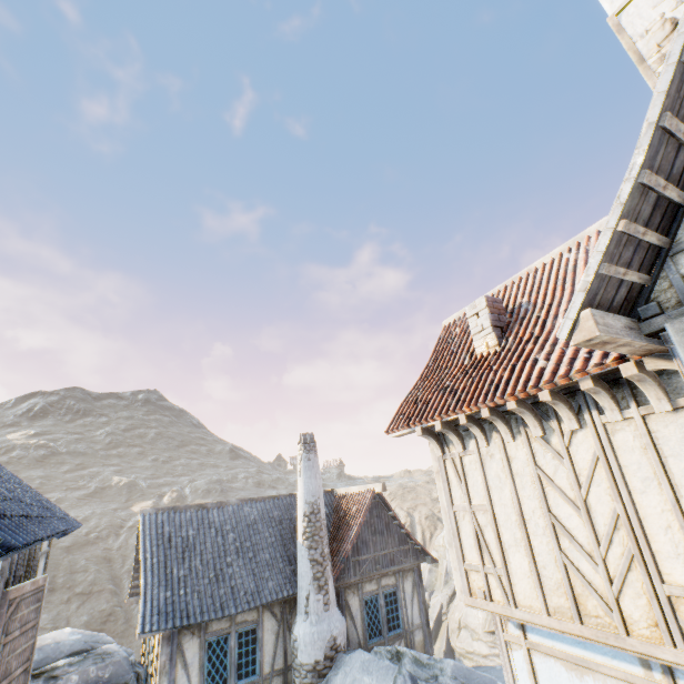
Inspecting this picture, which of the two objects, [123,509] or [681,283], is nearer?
[681,283]

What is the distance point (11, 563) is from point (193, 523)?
8.28m

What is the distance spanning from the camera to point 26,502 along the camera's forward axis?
12.4 ft

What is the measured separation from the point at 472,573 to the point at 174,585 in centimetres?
916

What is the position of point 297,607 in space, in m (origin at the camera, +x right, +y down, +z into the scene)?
(-1.48, 8.87, 11.74)

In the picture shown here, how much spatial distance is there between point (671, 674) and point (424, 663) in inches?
303

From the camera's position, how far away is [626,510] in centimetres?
405

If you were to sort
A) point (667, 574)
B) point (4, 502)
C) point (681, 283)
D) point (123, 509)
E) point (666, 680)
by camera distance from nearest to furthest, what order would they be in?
point (4, 502) < point (681, 283) < point (667, 574) < point (666, 680) < point (123, 509)

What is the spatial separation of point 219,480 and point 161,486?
966 cm

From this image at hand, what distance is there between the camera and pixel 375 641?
12023 millimetres

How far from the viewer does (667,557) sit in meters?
3.69

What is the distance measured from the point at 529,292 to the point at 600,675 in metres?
5.94

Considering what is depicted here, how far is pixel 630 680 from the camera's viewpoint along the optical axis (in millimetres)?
4300

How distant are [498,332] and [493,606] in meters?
4.52

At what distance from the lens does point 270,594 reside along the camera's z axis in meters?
11.2

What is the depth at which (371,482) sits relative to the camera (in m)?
75.8

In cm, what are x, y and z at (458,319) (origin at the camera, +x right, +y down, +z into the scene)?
(306, -58, 929)

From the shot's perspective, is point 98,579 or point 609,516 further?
point 98,579

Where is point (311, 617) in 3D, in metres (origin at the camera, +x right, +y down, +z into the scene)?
(-0.93, 8.49, 10.81)

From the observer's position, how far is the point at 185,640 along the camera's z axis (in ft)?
32.7

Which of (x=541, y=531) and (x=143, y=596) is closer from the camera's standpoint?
(x=541, y=531)

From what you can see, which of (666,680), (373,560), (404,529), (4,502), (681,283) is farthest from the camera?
(404,529)

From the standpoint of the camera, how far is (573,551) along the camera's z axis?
178 inches
